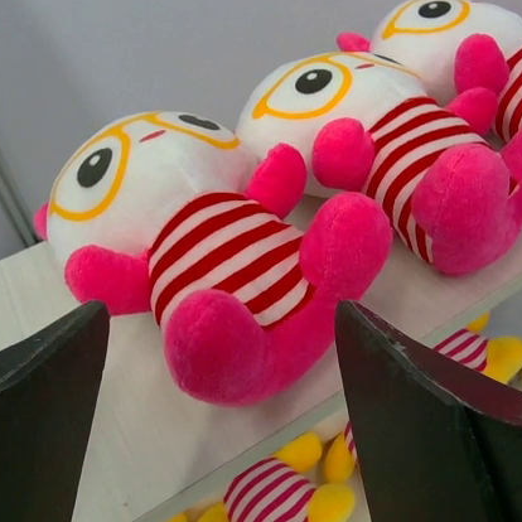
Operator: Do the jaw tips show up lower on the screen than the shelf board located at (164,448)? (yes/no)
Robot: no
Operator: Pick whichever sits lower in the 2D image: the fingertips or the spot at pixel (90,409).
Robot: the spot at pixel (90,409)
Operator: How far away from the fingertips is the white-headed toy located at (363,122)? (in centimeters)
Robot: 15.1 cm
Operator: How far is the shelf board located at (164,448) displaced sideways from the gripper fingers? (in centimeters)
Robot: left by 2.6 cm
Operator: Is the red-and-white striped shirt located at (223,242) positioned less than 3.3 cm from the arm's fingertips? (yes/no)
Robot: no
